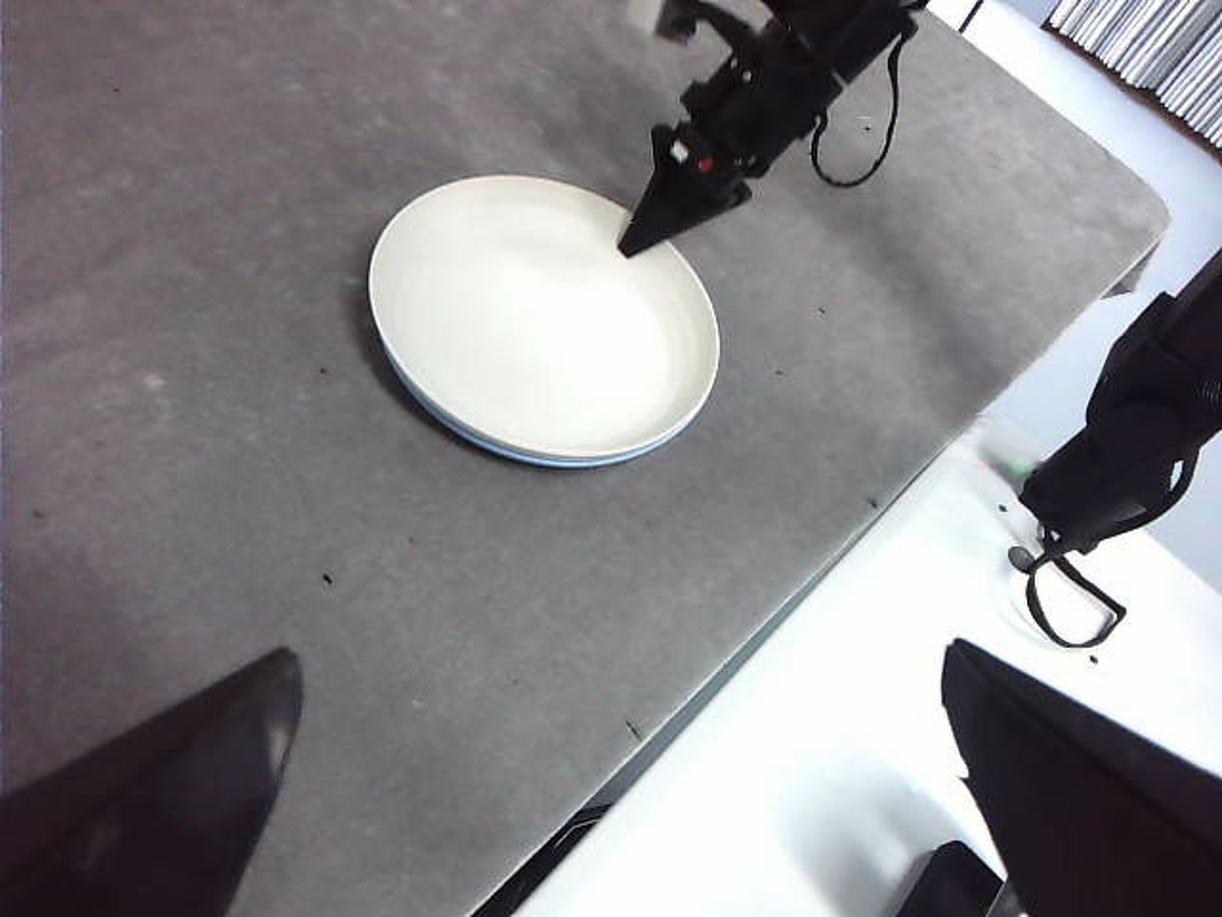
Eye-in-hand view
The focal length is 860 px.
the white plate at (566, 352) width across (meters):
0.204
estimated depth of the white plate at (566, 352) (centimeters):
51.7
